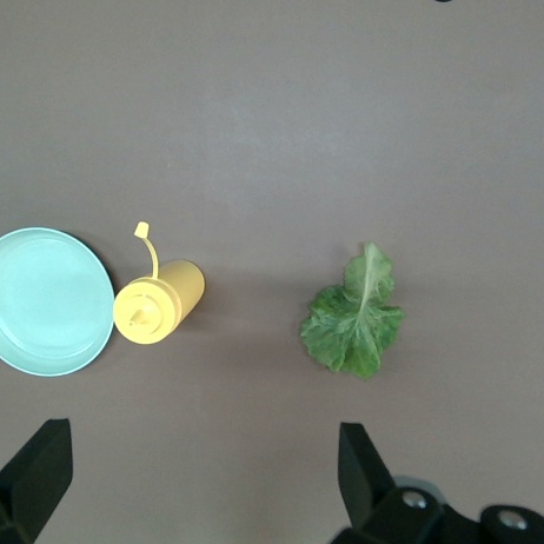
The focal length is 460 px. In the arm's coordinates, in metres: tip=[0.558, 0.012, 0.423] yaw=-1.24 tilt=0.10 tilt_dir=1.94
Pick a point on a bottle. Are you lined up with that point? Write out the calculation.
Bottle: at (159, 304)
Going straight down, the gripper lands at: (261, 275)
Error right in the picture ≈ -0.089 m
Error up in the picture ≈ -0.006 m
Picture right, in the arm's axes = (cos(yaw), sin(yaw)) = (cos(-1.24), sin(-1.24)) = (0.325, -0.946)
Picture up, in the arm's axes = (-sin(yaw), cos(yaw)) = (0.946, 0.325)
Move = error right · picture right + error up · picture up = -0.089 · (0.325, -0.946) + (-0.006) · (0.946, 0.325) = (-0.035, 0.082) m
Target = tip + move = (0.558, 0.012) + (-0.035, 0.082) = (0.523, 0.094) m
Distance to move = √((-0.035)² + 0.082²) = 0.089 m
Lined up (within 0.02 m)? 0.089 ≥ 0.02, so no
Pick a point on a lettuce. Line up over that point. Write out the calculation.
Lettuce: at (355, 323)
Going straight down, the gripper lands at: (261, 275)
Error right in the picture ≈ 0.116 m
Error up in the picture ≈ -0.057 m
Picture right, in the arm's axes = (cos(yaw), sin(yaw)) = (cos(-1.24), sin(-1.24)) = (0.325, -0.946)
Picture up, in the arm's axes = (-sin(yaw), cos(yaw)) = (0.946, 0.325)
Move = error right · picture right + error up · picture up = 0.116 · (0.325, -0.946) + (-0.057) · (0.946, 0.325) = (-0.016, -0.128) m
Target = tip + move = (0.558, 0.012) + (-0.016, -0.128) = (0.542, -0.116) m
Distance to move = √((-0.016)² + (-0.128)²) = 0.129 m
Lined up before the move (within 0.02 m)? 0.129 ≥ 0.02, so no
